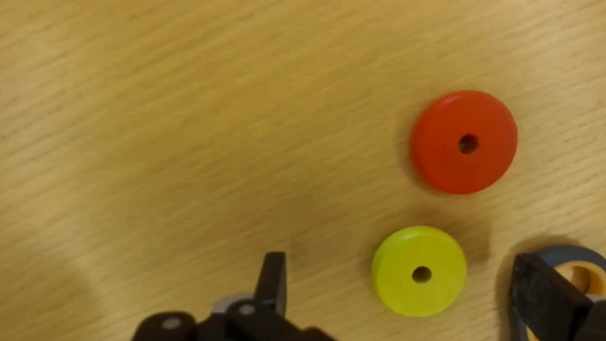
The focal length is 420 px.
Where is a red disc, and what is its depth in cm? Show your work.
Position in the image: (465, 135)
Edge pixels: (411, 142), (516, 142)
Size in the image = 516 - 411 = 105 px
True size ≈ 3.7 cm
Depth = focal length * true size / size in the image = 420 * 3.7 / 105 = 14.8 cm
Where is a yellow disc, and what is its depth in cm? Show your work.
Position in the image: (420, 268)
Edge pixels: (373, 280), (465, 262)
Size in the image = sqrt((465 - 373)^2 + (280 - 262)^2) = 94 px
True size ≈ 3.7 cm
Depth = focal length * true size / size in the image = 420 * 3.7 / 94 = 16.5 cm
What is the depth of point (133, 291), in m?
0.173
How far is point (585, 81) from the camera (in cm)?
15.3
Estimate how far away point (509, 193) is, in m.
0.166
